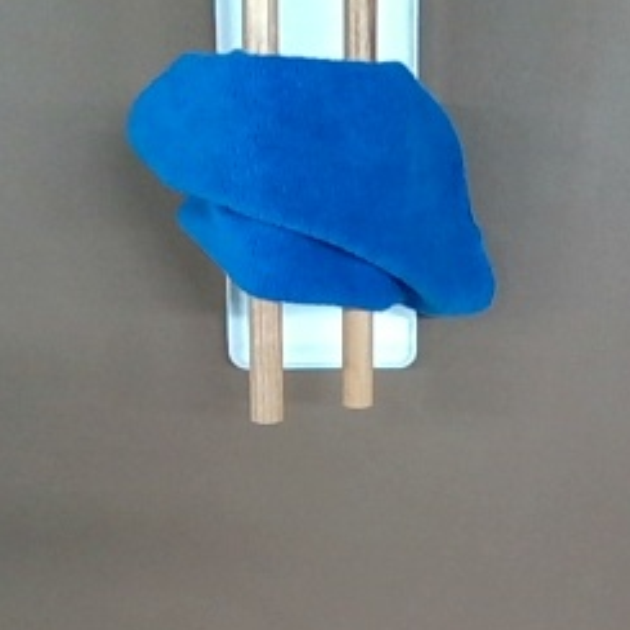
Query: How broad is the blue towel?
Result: Approx. 9.7 centimetres.
